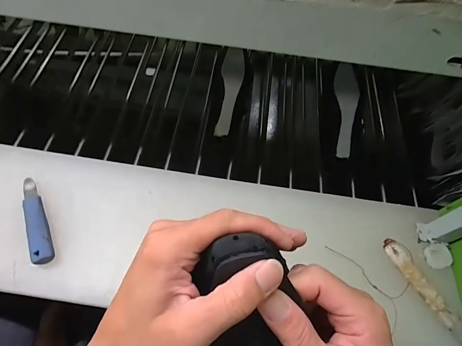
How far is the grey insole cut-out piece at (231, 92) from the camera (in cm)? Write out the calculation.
Edges: (235, 48), (224, 136)
Physical span: about 19.2 cm
Span in the image = sqrt((235 - 224)^2 + (136 - 48)^2) = 89 px
Focal length: about 290 px
Depth = focal length * physical span / span in the image = 290 * 19.2 / 89 = 62.6 cm
